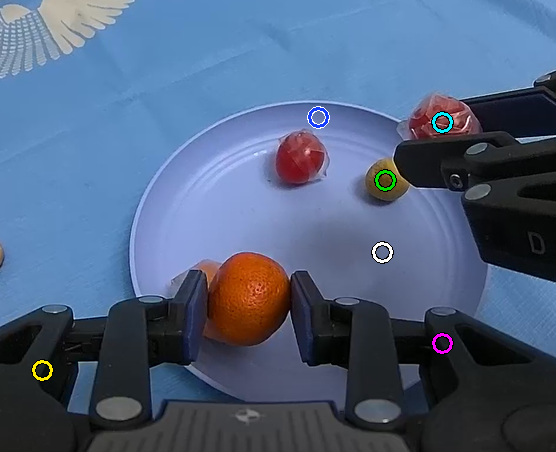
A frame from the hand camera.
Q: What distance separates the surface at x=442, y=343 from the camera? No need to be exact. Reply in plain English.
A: Roughly 8 cm from the viewpoint.
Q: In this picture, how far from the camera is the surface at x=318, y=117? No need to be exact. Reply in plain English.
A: Maybe 30 cm.
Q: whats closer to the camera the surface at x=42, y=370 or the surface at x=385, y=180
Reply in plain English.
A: Pretty sure it's the surface at x=42, y=370.
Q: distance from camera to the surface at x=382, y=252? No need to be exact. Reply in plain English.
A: Roughly 26 cm from the viewpoint.
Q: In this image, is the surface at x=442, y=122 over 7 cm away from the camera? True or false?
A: true
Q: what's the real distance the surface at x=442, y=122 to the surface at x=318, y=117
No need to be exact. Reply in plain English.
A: Just about 15 cm.
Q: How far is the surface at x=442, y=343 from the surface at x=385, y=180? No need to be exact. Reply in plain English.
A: Somewhere around 19 cm.
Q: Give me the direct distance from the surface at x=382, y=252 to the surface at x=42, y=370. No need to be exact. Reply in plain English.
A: I get 21 cm.
